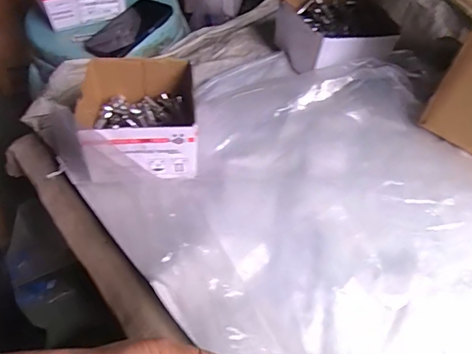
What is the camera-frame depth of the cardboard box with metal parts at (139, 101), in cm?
54.6
